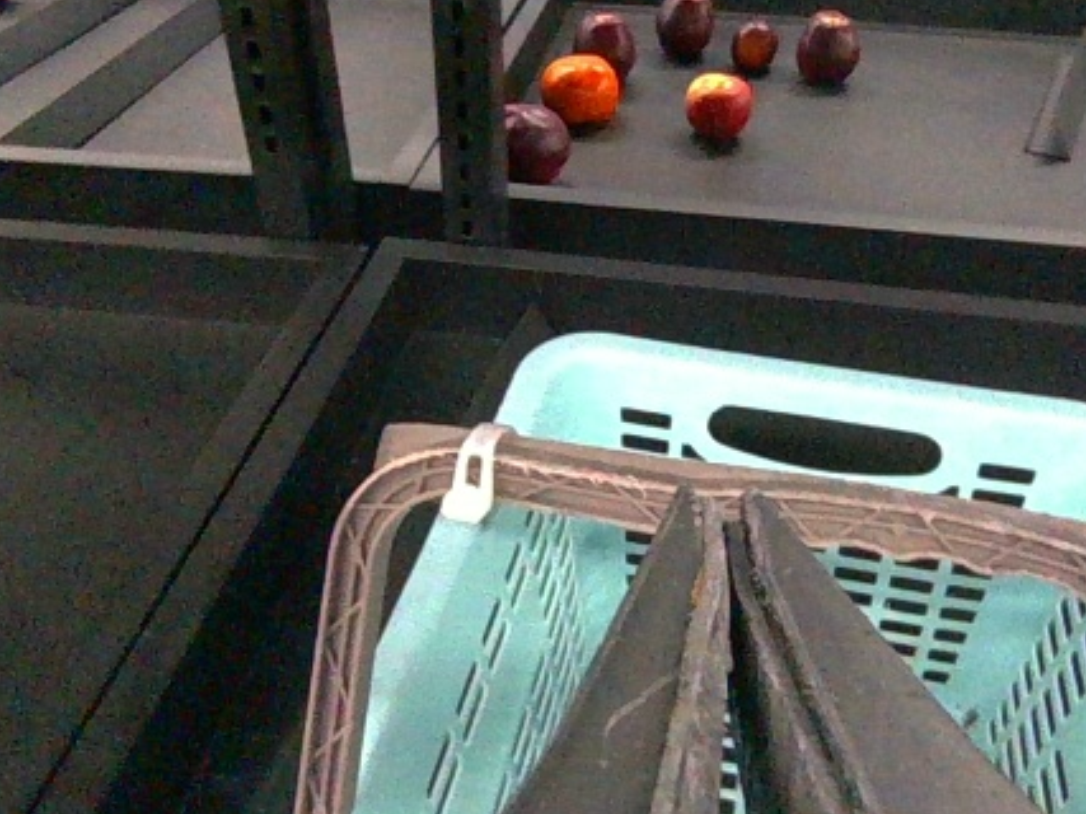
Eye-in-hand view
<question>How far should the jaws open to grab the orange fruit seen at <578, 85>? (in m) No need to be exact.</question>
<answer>0.08 meters</answer>
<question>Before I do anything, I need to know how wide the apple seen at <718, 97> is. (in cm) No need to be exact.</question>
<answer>7 centimeters</answer>
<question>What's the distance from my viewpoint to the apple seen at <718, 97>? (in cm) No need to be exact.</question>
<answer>112 centimeters</answer>
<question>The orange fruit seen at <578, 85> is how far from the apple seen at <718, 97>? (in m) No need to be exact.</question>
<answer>0.15 meters</answer>
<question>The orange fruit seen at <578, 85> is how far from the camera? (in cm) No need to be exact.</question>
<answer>112 centimeters</answer>
